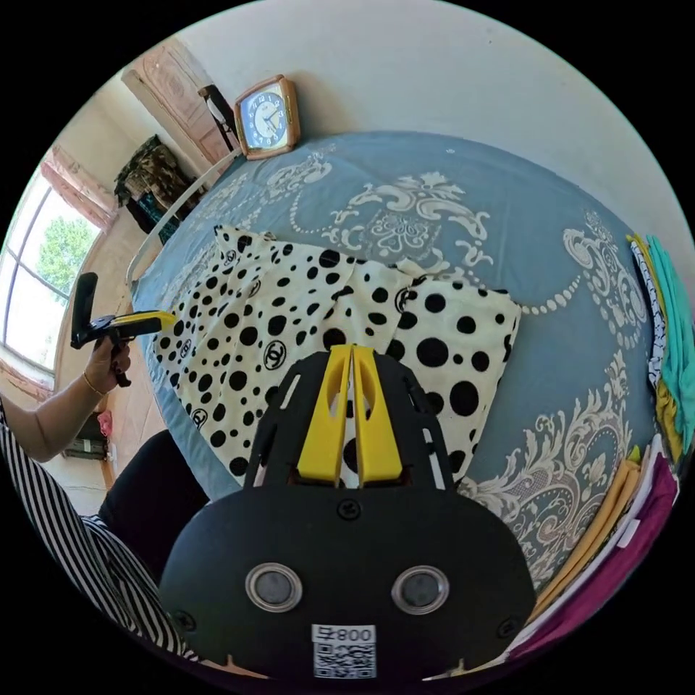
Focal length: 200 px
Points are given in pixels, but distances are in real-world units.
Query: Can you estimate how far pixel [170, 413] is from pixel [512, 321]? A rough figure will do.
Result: 536 mm
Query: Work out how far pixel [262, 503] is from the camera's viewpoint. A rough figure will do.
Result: 44 mm
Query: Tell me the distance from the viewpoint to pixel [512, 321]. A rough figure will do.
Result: 165 mm
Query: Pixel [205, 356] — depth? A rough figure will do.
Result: 287 mm
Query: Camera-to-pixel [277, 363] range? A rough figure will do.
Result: 244 mm
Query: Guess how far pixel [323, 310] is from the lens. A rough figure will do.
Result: 238 mm
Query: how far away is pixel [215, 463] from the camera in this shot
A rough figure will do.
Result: 228 mm
